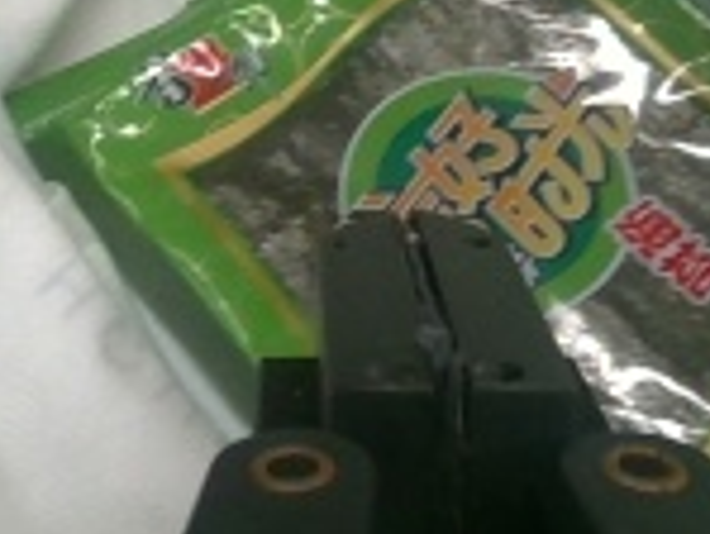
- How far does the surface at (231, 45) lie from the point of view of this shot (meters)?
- 0.186 m
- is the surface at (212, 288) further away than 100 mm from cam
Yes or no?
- yes
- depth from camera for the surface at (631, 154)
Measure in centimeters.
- 17.9 cm
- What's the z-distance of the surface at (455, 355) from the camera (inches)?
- 3.3 in
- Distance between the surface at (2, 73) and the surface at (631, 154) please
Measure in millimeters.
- 116 mm
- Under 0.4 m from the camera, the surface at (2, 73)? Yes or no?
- yes
